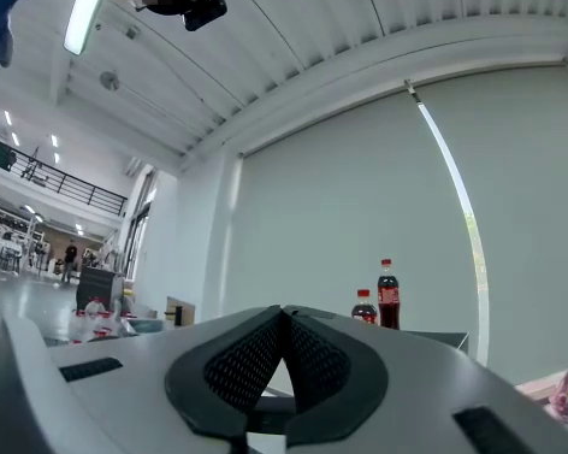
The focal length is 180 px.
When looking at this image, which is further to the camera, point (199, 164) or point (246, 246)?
point (199, 164)

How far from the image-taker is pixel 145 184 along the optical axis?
5.130 metres

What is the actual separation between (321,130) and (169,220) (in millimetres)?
2096

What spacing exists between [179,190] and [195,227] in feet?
2.914

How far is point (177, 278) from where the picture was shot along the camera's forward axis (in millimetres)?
1611

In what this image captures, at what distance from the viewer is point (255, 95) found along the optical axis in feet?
4.890

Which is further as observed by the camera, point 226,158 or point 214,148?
point 214,148

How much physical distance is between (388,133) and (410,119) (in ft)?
0.616

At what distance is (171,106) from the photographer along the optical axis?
1508mm

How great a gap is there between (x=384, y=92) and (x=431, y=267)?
1252 millimetres

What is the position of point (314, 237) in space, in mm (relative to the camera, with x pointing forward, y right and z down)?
(1135, 194, 69)

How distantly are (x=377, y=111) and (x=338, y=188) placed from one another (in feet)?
2.220

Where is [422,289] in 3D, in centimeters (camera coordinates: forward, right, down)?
(72.7, 66.5, 30.8)

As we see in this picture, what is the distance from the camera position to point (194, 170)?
2103 mm

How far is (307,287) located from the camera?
1072 mm

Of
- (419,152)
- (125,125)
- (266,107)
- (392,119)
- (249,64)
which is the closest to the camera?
(419,152)

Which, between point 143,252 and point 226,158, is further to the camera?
point 143,252

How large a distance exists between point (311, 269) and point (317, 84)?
1.400m

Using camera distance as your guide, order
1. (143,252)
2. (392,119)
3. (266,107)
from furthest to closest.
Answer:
(143,252), (266,107), (392,119)

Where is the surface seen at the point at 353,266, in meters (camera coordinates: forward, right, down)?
(0.953, 0.379, 0.220)

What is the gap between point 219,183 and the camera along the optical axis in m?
1.623

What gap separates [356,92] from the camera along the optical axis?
1.129 metres

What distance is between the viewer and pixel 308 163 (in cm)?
132.7
